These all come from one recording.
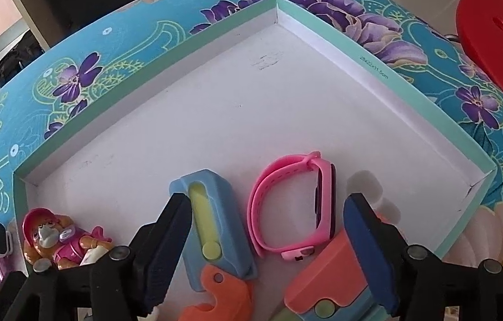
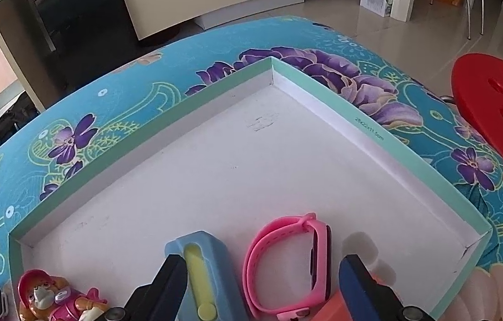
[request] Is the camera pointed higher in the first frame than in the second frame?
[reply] No
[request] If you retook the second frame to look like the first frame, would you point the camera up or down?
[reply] Down
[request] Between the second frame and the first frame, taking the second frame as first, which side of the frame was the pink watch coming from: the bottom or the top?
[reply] The bottom
